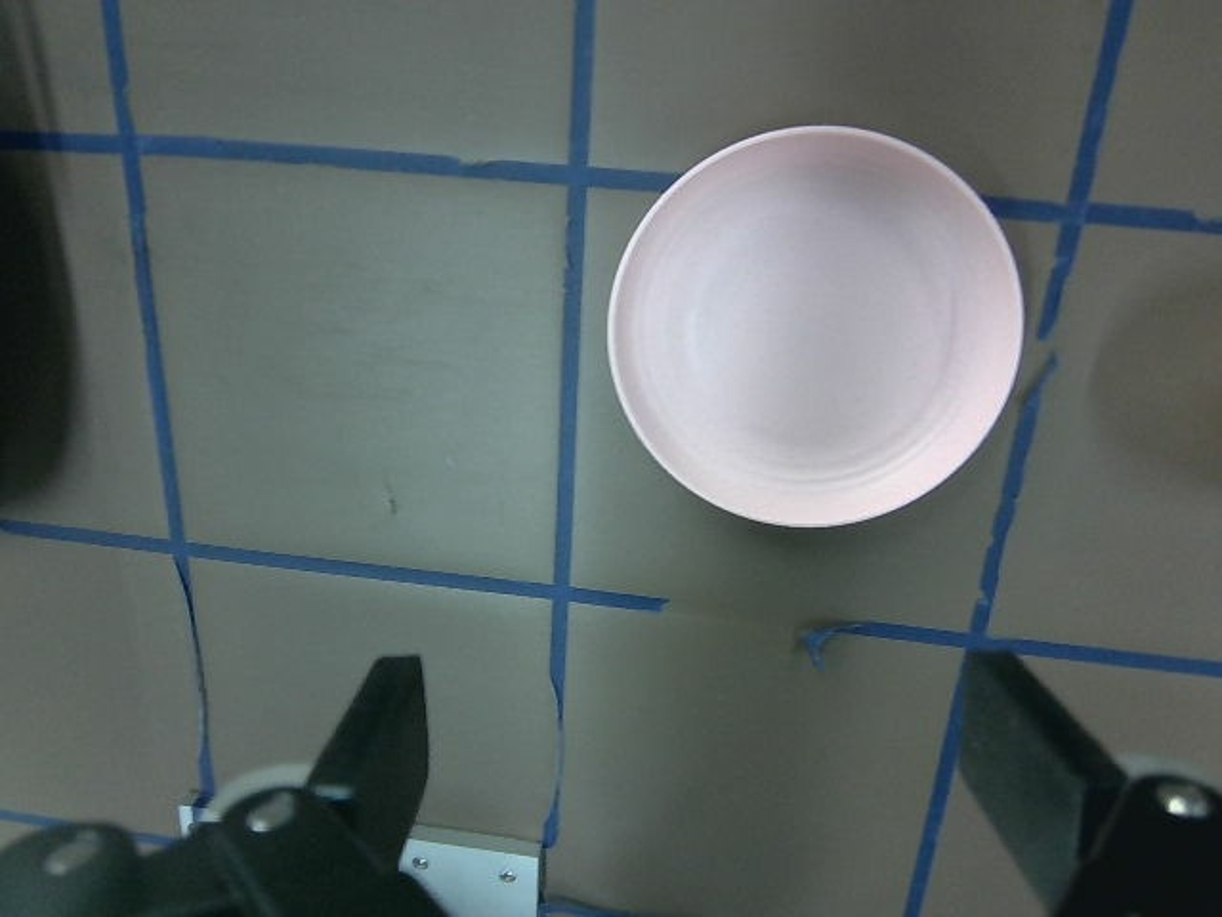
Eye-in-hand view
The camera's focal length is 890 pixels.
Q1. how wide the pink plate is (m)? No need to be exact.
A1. 0.20 metres or so.

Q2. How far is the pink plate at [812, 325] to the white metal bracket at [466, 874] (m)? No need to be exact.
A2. It comes to 0.43 metres.

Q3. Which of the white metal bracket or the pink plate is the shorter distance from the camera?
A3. The nearer one is the pink plate.

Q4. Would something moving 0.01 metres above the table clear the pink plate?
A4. no

